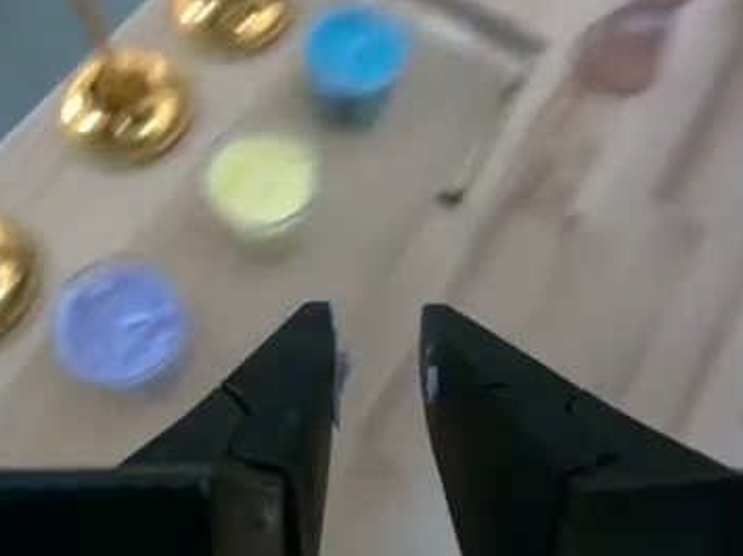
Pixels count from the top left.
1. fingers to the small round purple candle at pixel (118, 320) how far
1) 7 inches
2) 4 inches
1
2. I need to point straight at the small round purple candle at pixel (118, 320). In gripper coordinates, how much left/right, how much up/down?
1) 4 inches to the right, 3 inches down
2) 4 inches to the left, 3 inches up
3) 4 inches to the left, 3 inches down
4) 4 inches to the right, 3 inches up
3
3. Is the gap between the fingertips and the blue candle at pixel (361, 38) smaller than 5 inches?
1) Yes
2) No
2
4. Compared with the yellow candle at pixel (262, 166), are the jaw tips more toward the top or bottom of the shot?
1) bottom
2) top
1
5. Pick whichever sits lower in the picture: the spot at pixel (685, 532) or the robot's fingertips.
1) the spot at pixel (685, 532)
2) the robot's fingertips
1
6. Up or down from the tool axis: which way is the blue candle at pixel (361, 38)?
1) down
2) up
2
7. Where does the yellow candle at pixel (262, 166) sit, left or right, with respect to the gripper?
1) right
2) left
2
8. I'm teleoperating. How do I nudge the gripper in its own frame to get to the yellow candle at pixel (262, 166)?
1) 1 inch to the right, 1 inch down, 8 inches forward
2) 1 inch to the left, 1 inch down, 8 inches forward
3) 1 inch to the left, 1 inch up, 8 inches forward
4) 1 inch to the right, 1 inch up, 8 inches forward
2
